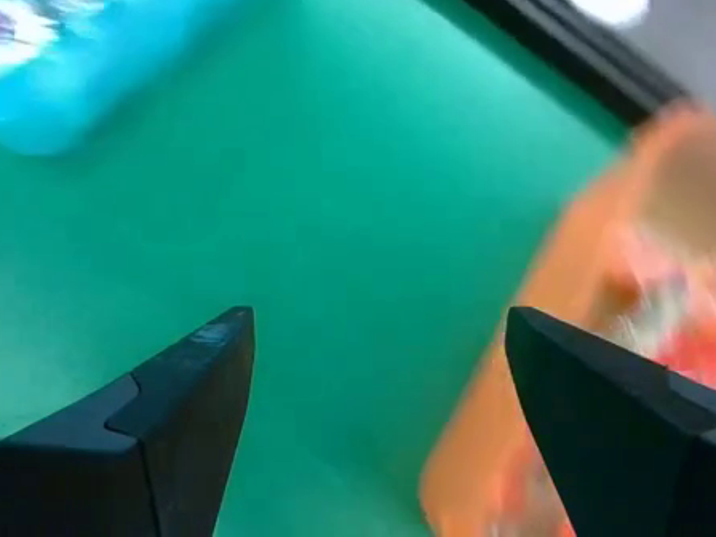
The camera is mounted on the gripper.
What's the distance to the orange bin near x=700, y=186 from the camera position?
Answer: 219mm
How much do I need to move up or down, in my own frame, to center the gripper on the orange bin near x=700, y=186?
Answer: 4mm up
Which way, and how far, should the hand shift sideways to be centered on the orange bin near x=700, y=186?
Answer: 140mm right
